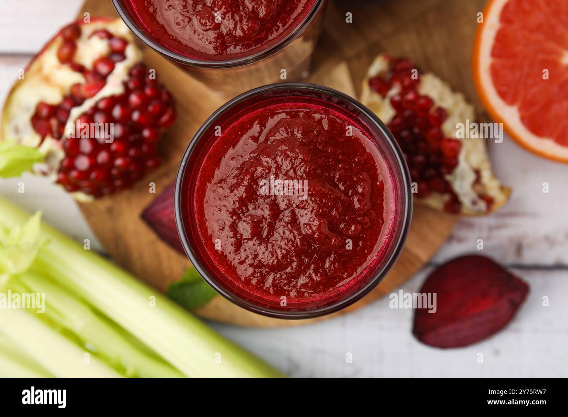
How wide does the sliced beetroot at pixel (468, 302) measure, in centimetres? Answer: That'd be about 3.6 cm.
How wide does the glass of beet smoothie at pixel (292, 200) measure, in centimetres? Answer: That'd be about 8.0 cm.
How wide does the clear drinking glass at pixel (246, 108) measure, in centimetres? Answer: That'd be about 8.1 cm.
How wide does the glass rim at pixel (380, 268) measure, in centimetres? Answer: That'd be about 8.0 cm.
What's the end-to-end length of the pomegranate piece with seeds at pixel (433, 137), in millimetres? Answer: About 77 mm.
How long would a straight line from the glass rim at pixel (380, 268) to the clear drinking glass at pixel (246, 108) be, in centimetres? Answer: approx 7.3 cm
